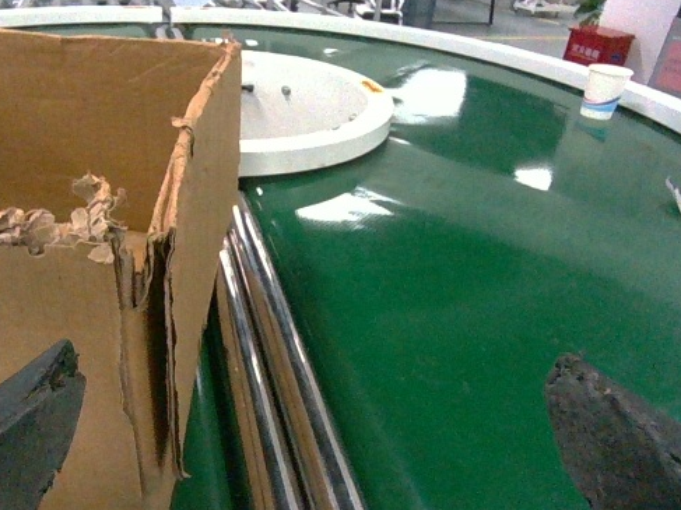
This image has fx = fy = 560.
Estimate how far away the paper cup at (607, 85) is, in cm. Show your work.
Real size ≈ 10.0 cm
Edge pixels: (600, 119), (612, 64)
Size in pixels = √((612 - 600)² + (119 - 64)²) = 56 px
Distance from the camera = focal length · real size / size in pixels = 560 · 10.0 / 56 = 100.0 cm
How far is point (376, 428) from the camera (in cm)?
38.1
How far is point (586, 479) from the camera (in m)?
0.091
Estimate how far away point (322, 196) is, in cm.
68.1
